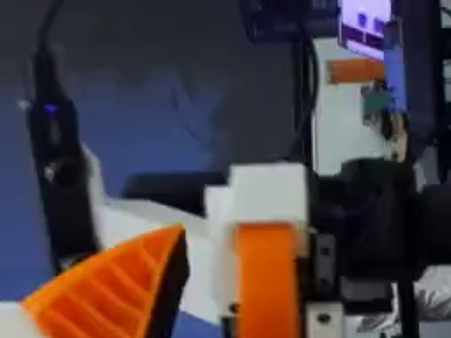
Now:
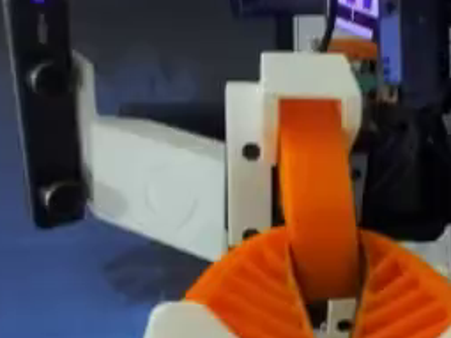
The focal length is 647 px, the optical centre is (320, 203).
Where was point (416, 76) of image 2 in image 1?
[417, 107]
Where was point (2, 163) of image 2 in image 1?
[28, 185]
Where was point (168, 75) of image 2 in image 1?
[187, 95]
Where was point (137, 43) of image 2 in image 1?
[156, 65]
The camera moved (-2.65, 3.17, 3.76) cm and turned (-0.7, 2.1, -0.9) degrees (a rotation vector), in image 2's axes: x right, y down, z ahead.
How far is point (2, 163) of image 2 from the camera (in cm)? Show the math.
Match in image 1: (28, 185)
Lens distortion: small
Without the rotation = (28, 185) rotated by (0.7, -2.1, 0.9) degrees = (-1, 172)
Parallax in y = 172 - 163 = 9 px, too small to triangulate
Estimated depth: about 247.8 cm
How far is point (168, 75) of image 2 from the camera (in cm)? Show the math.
Match in image 1: (187, 95)
Lens distortion: small
Without the rotation = (187, 95) rotated by (0.7, -2.1, 0.9) degrees = (164, 84)
Parallax in y = 84 - 75 = 9 px, too small to triangulate
Estimated depth: about 264.9 cm
